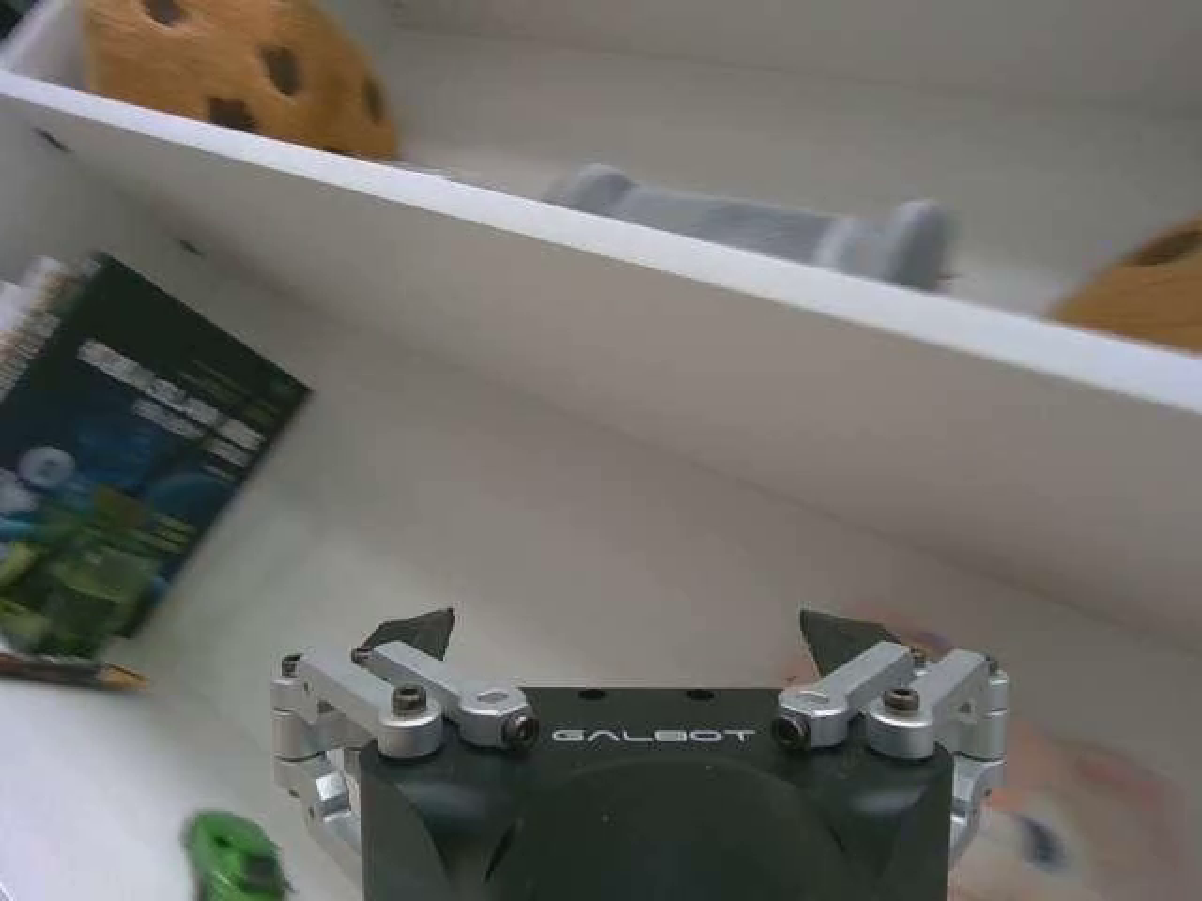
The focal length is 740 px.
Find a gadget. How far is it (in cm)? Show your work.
Pixel: (231, 855)
Edges: (184, 855), (278, 855)
Span in the image = 278 − 184 = 94 px
True span ≈ 4.6 cm
Distance from the camera = focal length × true span / span in the image = 740 × 4.6 / 94 = 36.2 cm
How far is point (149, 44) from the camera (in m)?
0.53
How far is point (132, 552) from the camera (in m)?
0.51
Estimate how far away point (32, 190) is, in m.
0.60
